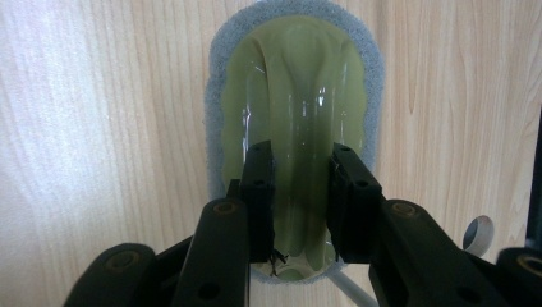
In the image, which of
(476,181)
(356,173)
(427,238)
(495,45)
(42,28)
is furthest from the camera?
(476,181)

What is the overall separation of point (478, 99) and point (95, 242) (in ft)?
1.11

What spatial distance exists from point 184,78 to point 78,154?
0.241 ft

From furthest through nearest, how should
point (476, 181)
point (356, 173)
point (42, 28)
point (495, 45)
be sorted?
point (476, 181)
point (495, 45)
point (42, 28)
point (356, 173)

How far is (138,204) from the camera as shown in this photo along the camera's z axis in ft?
0.56

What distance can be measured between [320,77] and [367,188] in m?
0.04

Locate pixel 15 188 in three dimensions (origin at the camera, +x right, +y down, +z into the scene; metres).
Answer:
(-0.135, 0.019, 0.147)

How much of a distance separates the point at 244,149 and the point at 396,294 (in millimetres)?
66

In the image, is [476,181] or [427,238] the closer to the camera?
[427,238]

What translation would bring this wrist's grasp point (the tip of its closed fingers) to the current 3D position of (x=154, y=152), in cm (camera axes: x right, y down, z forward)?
(-8.0, -0.7, 5.7)

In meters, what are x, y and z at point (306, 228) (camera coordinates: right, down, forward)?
(0.012, 0.026, 0.096)

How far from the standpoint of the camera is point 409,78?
231 mm

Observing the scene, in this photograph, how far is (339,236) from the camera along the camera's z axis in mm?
82

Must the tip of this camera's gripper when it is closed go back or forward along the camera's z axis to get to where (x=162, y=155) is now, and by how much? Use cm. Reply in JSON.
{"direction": "forward", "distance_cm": 5.9}

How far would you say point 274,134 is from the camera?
0.09m

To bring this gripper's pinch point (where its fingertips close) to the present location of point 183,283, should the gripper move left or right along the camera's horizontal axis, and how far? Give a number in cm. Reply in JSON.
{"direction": "left", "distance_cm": 2.4}

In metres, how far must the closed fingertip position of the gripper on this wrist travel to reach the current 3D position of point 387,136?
0.15

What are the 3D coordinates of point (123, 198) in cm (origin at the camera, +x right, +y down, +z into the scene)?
(-8.9, 2.8, 16.7)

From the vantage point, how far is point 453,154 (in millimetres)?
265

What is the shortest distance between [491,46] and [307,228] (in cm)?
28.4

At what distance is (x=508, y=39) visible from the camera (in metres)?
0.27

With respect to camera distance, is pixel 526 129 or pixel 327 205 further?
pixel 526 129

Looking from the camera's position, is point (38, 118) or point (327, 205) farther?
point (38, 118)

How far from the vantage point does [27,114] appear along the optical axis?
14.4cm

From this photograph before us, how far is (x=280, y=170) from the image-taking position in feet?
0.31

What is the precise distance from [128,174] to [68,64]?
0.219ft

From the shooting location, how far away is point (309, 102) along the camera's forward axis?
9.1 cm
